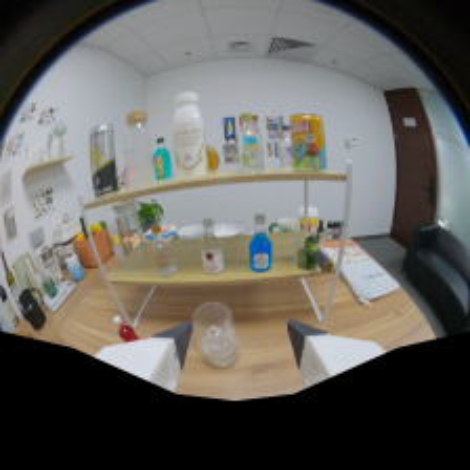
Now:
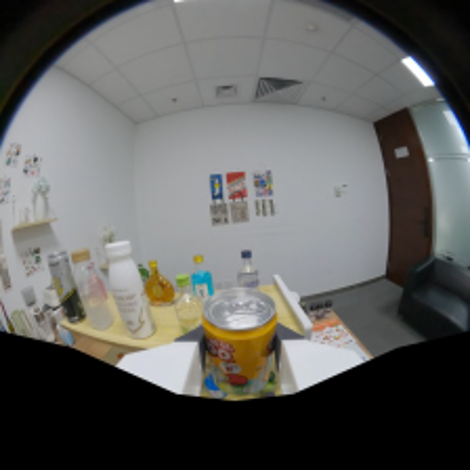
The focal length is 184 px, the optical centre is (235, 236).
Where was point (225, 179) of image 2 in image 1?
[238, 121]
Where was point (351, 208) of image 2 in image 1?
[360, 161]
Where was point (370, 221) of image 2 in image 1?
[377, 177]
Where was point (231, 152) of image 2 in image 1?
[245, 97]
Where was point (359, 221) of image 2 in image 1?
[367, 175]
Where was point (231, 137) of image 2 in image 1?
[245, 85]
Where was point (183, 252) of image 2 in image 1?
[195, 192]
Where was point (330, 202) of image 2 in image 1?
[340, 152]
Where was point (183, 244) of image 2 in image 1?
hidden
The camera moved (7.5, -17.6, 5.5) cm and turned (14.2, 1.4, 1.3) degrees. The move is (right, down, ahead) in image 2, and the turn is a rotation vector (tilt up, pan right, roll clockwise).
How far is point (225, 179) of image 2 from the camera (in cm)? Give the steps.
Match in image 1: (238, 121)
Lens distortion: too large to triangulate
Depth by eye: about 196.2 cm
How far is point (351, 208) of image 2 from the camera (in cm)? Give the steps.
Match in image 1: (360, 161)
Lens distortion: too large to triangulate
Depth by eye: about 203.9 cm
